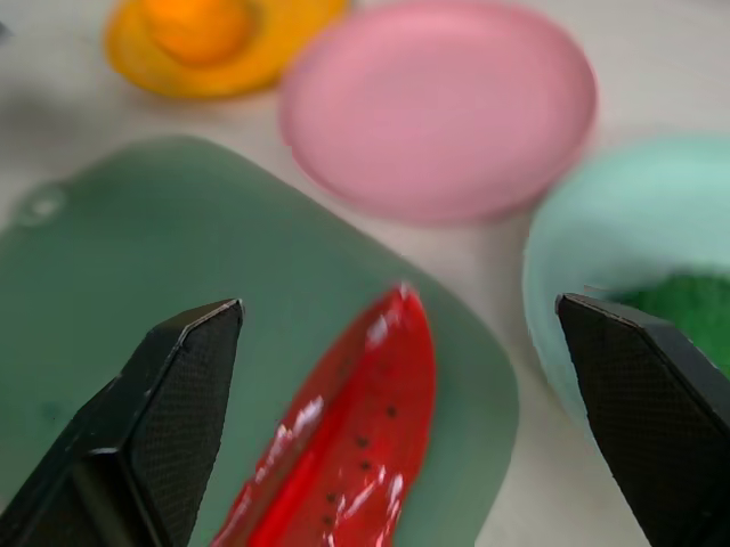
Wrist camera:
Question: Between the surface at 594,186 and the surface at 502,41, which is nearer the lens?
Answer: surface at 594,186

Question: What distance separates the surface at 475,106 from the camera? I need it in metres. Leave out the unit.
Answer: 0.289

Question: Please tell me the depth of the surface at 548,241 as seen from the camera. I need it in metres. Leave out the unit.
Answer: 0.223

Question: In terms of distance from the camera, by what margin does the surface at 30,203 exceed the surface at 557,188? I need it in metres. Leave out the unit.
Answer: 0.061

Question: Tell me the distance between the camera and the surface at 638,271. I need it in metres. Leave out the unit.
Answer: 0.221

